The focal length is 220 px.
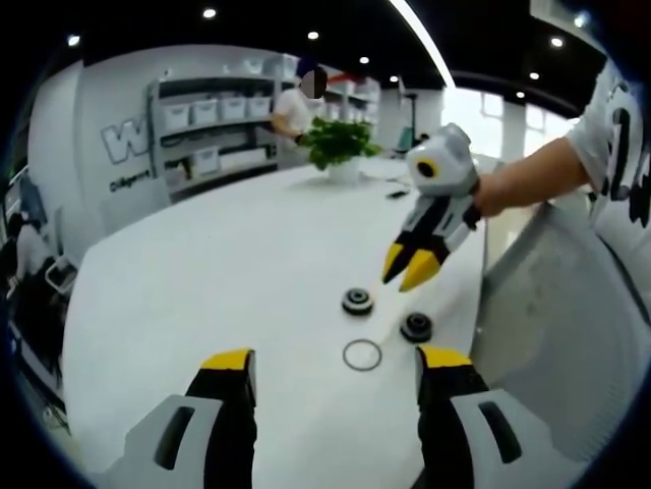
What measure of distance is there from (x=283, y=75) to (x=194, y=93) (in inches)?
44.44

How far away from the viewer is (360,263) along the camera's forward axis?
1.278ft

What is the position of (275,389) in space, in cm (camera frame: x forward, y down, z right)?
(18.7, 14.6, -6.0)

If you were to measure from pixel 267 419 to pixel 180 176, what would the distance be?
2.436 m

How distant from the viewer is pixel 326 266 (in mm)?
384

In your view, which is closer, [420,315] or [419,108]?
[420,315]

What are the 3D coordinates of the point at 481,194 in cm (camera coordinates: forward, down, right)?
(21.2, -6.8, 18.2)

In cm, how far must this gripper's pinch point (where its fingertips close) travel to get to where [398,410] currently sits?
12.6

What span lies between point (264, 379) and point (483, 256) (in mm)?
473

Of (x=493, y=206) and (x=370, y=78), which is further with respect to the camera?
(x=370, y=78)

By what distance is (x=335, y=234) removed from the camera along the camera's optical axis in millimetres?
492

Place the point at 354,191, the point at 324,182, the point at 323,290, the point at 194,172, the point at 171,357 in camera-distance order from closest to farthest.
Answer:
1. the point at 171,357
2. the point at 323,290
3. the point at 354,191
4. the point at 324,182
5. the point at 194,172

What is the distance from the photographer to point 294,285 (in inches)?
13.30

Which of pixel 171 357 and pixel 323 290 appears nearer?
pixel 171 357

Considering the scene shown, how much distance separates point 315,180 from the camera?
1006mm

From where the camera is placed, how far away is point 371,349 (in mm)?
232

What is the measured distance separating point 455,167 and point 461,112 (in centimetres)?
500.3

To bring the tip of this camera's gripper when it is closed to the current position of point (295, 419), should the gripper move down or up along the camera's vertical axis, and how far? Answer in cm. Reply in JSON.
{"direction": "down", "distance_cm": 10.3}

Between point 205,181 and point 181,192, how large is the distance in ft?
1.113

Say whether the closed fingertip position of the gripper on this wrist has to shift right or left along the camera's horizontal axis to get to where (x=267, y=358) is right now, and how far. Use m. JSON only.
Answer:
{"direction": "left", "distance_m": 0.079}

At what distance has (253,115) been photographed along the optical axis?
6.432 ft

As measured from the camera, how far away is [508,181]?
207 millimetres

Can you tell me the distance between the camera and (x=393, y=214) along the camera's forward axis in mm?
603

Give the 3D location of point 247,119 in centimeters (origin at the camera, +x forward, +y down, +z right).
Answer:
(192.5, -142.1, -92.5)

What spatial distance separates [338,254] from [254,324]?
0.212 metres

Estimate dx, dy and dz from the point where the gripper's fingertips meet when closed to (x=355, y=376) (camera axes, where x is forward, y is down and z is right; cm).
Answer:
(8.7, 7.6, 2.1)

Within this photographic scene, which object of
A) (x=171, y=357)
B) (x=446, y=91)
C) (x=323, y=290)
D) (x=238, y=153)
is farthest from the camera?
(x=446, y=91)
